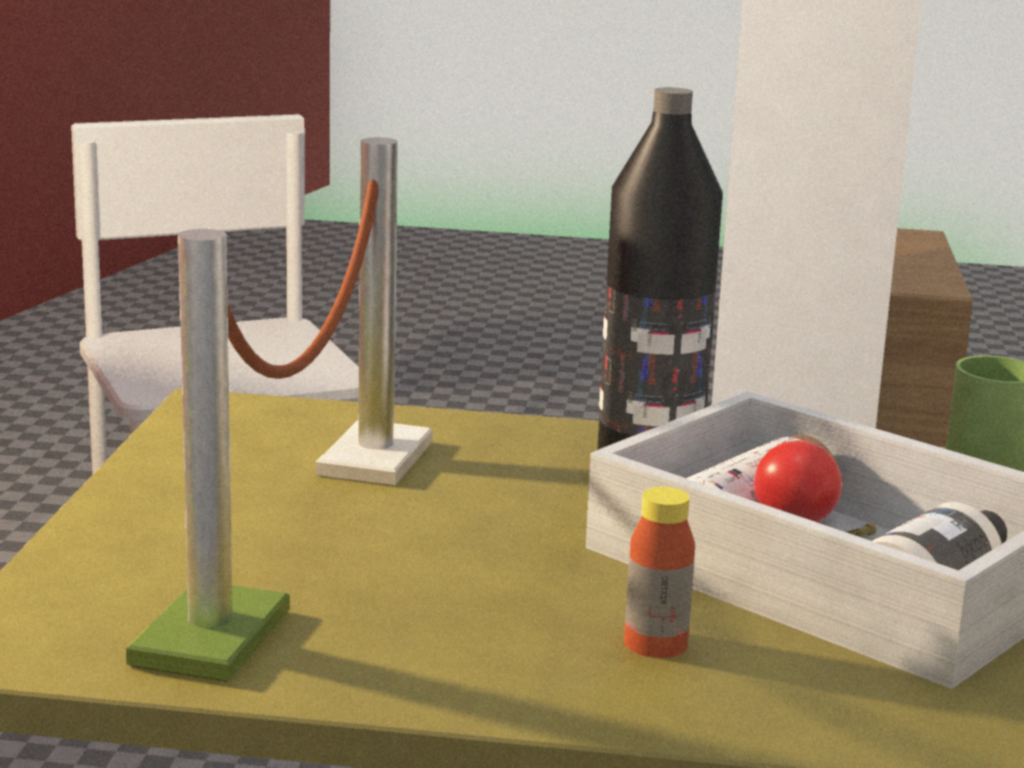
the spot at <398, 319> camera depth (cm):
499.1
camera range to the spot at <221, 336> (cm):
107.8
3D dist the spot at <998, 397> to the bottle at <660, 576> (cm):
43.7
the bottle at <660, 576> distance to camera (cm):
113.1
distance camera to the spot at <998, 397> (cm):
143.1
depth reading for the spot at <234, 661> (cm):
110.2
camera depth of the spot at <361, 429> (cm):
144.3
